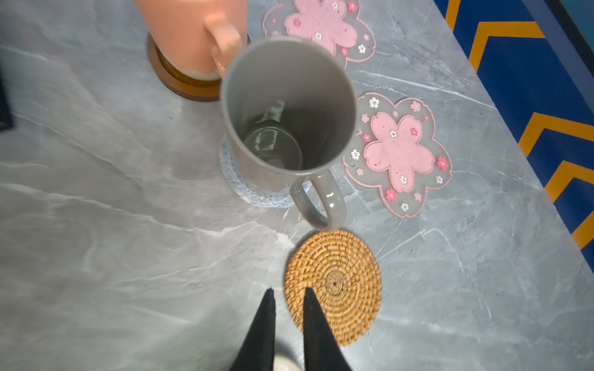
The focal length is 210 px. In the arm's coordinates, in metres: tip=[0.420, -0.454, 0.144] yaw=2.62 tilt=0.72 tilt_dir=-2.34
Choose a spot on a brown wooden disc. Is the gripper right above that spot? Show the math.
Brown wooden disc: pixel (182, 85)
Where the gripper would land: (261, 264)
Gap right in the picture: about -0.087 m
Gap up in the picture: about 0.172 m
Picture right, in the arm's axes = (cos(yaw), sin(yaw)) = (cos(2.62), sin(2.62)) = (-0.867, 0.498)
Picture up, in the arm's axes = (-sin(yaw), cos(yaw)) = (-0.498, -0.867)
Move = gap right * picture right + gap up * picture up = -0.087 * (-0.867, 0.498) + 0.172 * (-0.498, -0.867) = (-0.010, -0.192) m
Goal = tip + move = (0.420, -0.454) + (-0.010, -0.192) = (0.410, -0.646) m
Distance to move = sqrt((-0.010)^2 + (-0.192)^2) = 0.192 m
Lined up (within 0.02 m)? 0.192 >= 0.02, so no
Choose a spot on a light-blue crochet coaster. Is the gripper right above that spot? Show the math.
Light-blue crochet coaster: pixel (256, 196)
Where the gripper would land: (261, 264)
Gap right in the picture: about -0.007 m
Gap up in the picture: about 0.065 m
Picture right, in the arm's axes = (cos(yaw), sin(yaw)) = (cos(2.62), sin(2.62)) = (-0.867, 0.498)
Picture up, in the arm's axes = (-sin(yaw), cos(yaw)) = (-0.498, -0.867)
Move = gap right * picture right + gap up * picture up = -0.007 * (-0.867, 0.498) + 0.065 * (-0.498, -0.867) = (-0.026, -0.060) m
Goal = tip + move = (0.420, -0.454) + (-0.026, -0.060) = (0.394, -0.514) m
Distance to move = sqrt((-0.026)^2 + (-0.060)^2) = 0.065 m
Lined up (within 0.02 m)? 0.065 >= 0.02, so no
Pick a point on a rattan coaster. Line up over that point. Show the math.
Rattan coaster: pixel (334, 285)
Where the gripper would land: (261, 264)
Gap right in the picture: about 0.077 m
Gap up in the picture: about -0.022 m
Picture right, in the arm's axes = (cos(yaw), sin(yaw)) = (cos(2.62), sin(2.62)) = (-0.867, 0.498)
Picture up, in the arm's axes = (-sin(yaw), cos(yaw)) = (-0.498, -0.867)
Move = gap right * picture right + gap up * picture up = 0.077 * (-0.867, 0.498) + (-0.022) * (-0.498, -0.867) = (-0.056, 0.057) m
Goal = tip + move = (0.420, -0.454) + (-0.056, 0.057) = (0.364, -0.397) m
Distance to move = sqrt((-0.056)^2 + 0.057^2) = 0.080 m
Already lined up (within 0.02 m)? 0.080 >= 0.02, so no
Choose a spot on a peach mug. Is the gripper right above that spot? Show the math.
Peach mug: pixel (190, 32)
Where the gripper would land: (261, 264)
Gap right in the picture: about -0.065 m
Gap up in the picture: about 0.168 m
Picture right, in the arm's axes = (cos(yaw), sin(yaw)) = (cos(2.62), sin(2.62)) = (-0.867, 0.498)
Picture up, in the arm's axes = (-sin(yaw), cos(yaw)) = (-0.498, -0.867)
Move = gap right * picture right + gap up * picture up = -0.065 * (-0.867, 0.498) + 0.168 * (-0.498, -0.867) = (-0.027, -0.178) m
Goal = tip + move = (0.420, -0.454) + (-0.027, -0.178) = (0.393, -0.632) m
Distance to move = sqrt((-0.027)^2 + (-0.178)^2) = 0.180 m
Lined up (within 0.02 m)? 0.180 >= 0.02, so no
